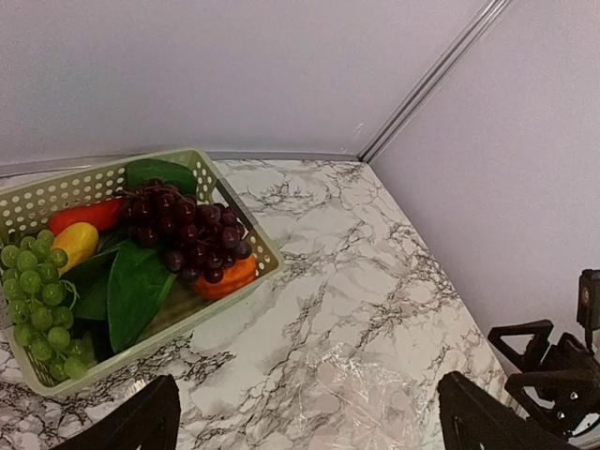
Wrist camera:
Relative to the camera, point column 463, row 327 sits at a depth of 62.3cm.
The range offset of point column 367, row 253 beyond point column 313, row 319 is 15.6cm.
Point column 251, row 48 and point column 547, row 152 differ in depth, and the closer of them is point column 251, row 48.
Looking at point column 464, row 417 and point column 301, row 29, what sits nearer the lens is point column 464, row 417.
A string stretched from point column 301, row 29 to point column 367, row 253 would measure 41.7cm.
